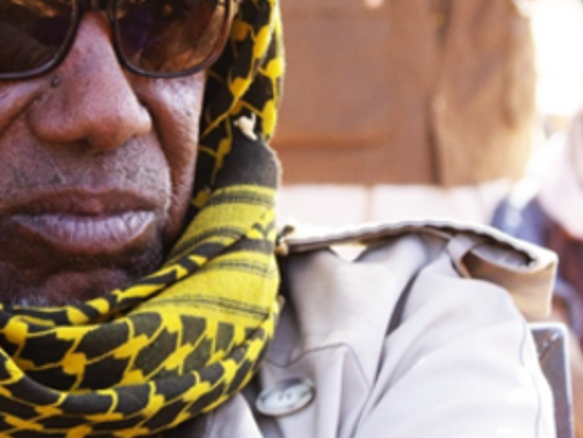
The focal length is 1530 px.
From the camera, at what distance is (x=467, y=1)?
5.16 m

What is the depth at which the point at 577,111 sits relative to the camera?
17.6ft

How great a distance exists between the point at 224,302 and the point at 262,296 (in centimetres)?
8

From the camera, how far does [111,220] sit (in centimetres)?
199

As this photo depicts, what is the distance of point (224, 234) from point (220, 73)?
0.35m

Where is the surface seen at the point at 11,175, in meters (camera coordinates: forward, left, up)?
(2.00, 0.37, 0.06)

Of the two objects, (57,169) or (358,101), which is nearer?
(57,169)

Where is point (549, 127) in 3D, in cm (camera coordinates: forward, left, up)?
(1151, -191, 68)

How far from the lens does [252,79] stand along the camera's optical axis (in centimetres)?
227

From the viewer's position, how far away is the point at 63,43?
6.50ft

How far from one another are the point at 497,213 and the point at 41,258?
331 cm

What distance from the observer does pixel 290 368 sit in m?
2.08

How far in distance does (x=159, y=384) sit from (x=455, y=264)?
19.7 inches

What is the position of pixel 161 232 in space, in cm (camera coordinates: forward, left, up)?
(208, 18, -2)

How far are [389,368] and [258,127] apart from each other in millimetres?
470

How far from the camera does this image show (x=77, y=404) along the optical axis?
1816 mm

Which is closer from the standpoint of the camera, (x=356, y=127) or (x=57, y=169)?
(x=57, y=169)

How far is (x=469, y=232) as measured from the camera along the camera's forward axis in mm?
2158

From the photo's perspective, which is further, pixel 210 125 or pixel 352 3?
pixel 352 3

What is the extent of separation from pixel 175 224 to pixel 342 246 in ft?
0.87

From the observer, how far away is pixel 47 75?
1988mm
